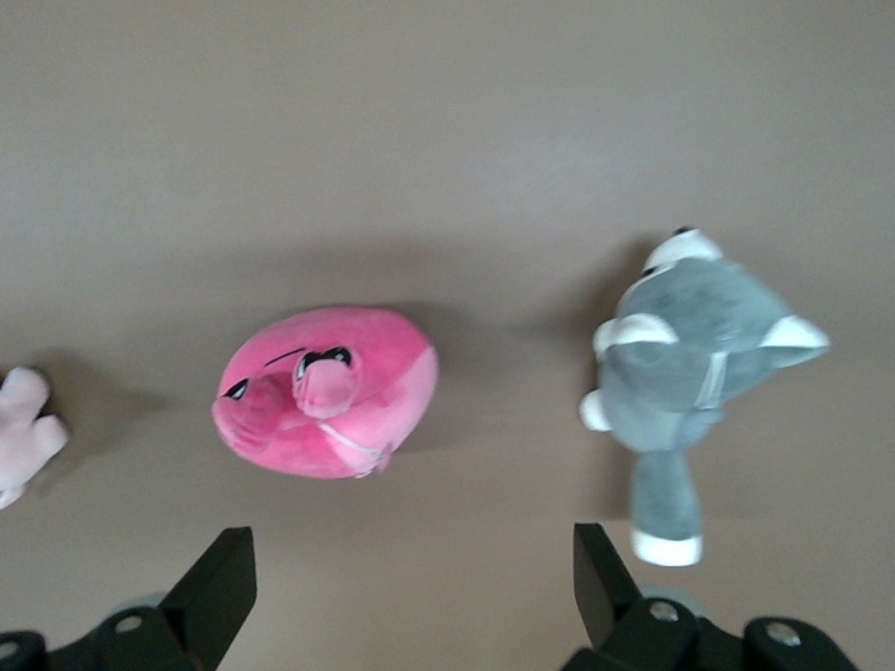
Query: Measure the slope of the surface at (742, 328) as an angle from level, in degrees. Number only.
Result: 11
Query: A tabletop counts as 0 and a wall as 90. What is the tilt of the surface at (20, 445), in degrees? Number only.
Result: 75
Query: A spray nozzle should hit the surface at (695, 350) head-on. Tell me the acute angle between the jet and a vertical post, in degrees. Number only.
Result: 12
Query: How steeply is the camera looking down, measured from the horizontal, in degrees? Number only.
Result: 77
